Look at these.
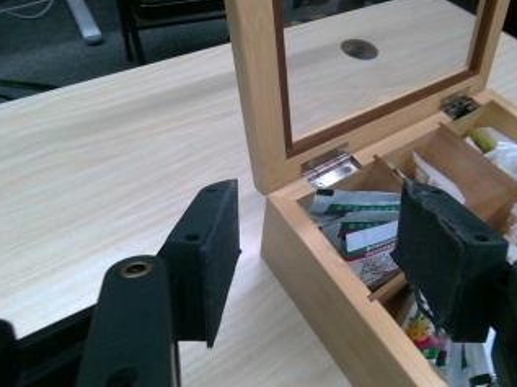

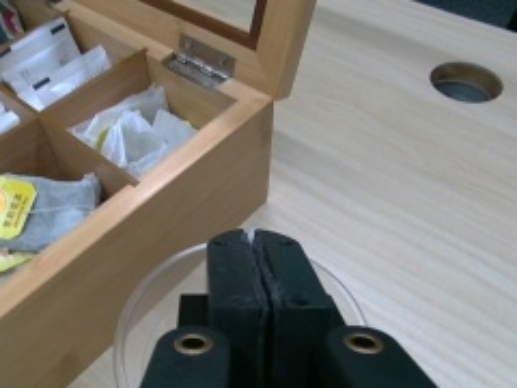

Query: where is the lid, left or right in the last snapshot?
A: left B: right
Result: A: left
